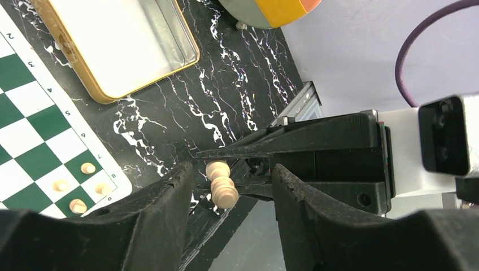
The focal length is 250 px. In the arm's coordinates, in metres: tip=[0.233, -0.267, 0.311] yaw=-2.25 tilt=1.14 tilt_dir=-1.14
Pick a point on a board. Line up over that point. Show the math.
Board: at (50, 142)
Spot straight below the gripper: (94, 159)
Error right in the image ~ -0.055 m
Error up in the image ~ 0.024 m
Image right, in the arm's axes = (cos(yaw), sin(yaw)) = (cos(-2.25), sin(-2.25)) = (-0.628, -0.778)
Image up, in the arm's axes = (-sin(yaw), cos(yaw)) = (0.778, -0.628)
Move = error right * image right + error up * image up = -0.055 * (-0.628, -0.778) + 0.024 * (0.778, -0.628) = (0.053, 0.028) m
Goal = tip + move = (0.233, -0.267) + (0.053, 0.028) = (0.286, -0.239) m
Length of the move = sqrt(0.053**2 + 0.028**2) = 0.060 m
Lined up before moving (within 0.02 m)? 0.060 >= 0.02, so no
